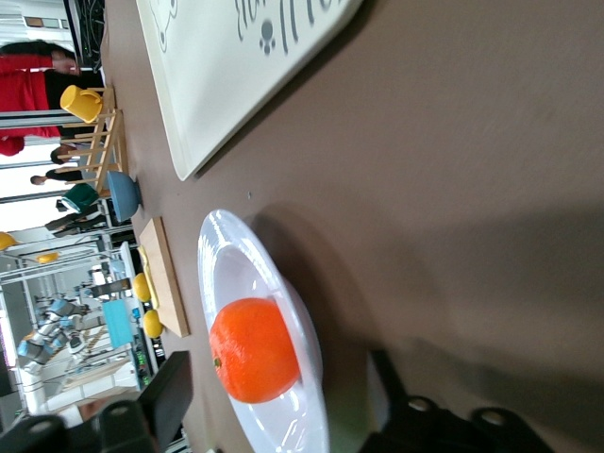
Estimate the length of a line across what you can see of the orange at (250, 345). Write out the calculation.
Real size ≈ 7.2 cm
Edges: (235, 300), (269, 401)
Apparent size = √((269 - 235)² + (401 - 300)²) = 107 px
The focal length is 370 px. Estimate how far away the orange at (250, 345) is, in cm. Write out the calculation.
Distance = focal length × real size / apparent size = 370 × 7.2 / 107 = 24.9 cm
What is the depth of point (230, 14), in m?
0.258
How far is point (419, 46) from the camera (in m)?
0.136
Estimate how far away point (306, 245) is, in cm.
24.1
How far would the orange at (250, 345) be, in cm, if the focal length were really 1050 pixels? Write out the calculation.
Distance = focal length × real size / apparent size = 1050 × 7.2 / 107 = 70.7 cm
